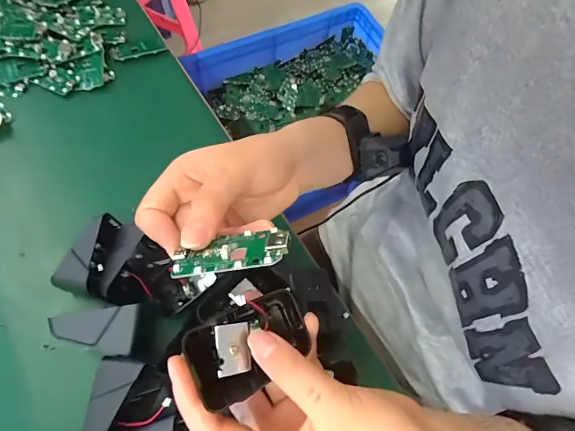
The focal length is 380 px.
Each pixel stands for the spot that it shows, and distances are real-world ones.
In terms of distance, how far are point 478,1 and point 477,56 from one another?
3.1 cm

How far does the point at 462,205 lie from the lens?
0.258 m

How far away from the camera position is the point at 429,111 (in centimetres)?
27.4

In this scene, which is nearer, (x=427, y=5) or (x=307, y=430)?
(x=307, y=430)

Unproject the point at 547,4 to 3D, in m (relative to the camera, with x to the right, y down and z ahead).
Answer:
(0.128, -0.105, 0.186)

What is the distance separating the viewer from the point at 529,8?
0.197 metres

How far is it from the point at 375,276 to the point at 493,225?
0.180m

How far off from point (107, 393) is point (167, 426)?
4.8 centimetres

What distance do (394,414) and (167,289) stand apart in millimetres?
208

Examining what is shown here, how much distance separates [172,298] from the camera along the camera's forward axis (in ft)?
1.060

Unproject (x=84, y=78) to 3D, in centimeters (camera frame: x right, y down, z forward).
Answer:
(-22.3, -15.1, 41.4)

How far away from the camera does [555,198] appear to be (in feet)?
0.639

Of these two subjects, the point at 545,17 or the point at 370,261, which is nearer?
the point at 545,17

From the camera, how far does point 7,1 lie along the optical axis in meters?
0.449

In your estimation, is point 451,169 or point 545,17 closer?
point 545,17

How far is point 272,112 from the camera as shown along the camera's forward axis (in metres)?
0.826

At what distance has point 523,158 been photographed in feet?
0.691

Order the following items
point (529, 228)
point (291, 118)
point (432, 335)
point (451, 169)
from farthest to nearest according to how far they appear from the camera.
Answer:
point (291, 118), point (432, 335), point (451, 169), point (529, 228)

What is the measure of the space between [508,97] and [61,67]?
440 mm

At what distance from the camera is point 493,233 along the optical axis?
0.240m

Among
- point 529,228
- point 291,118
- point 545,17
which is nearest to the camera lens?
point 545,17

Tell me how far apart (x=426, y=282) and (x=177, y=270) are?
0.810 ft

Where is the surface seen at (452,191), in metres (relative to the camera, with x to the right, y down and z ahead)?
(0.115, -0.017, 0.263)
